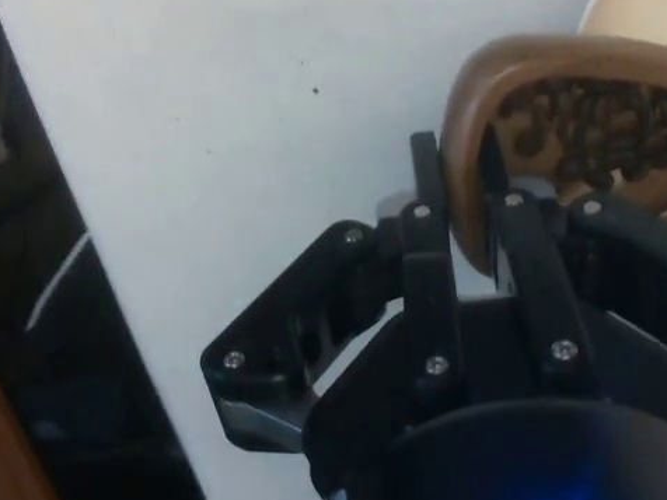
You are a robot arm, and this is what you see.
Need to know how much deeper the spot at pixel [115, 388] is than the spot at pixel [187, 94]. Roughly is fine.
Estimated 18 cm.
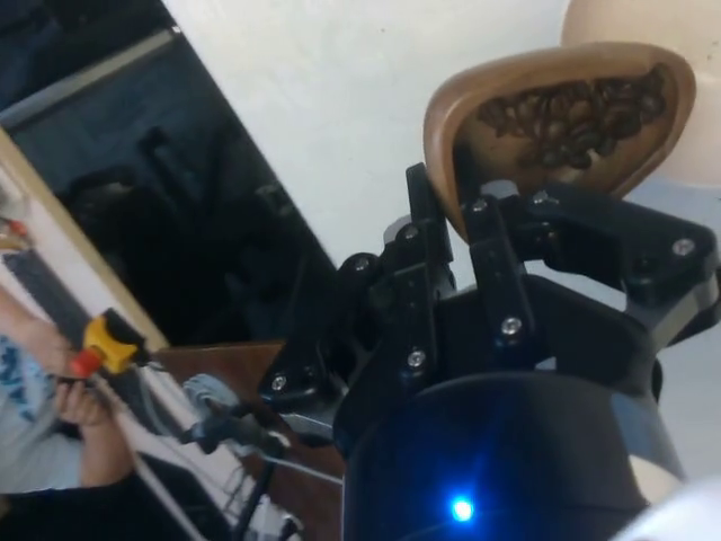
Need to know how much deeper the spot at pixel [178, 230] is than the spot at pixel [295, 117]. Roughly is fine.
Estimated 82 cm.
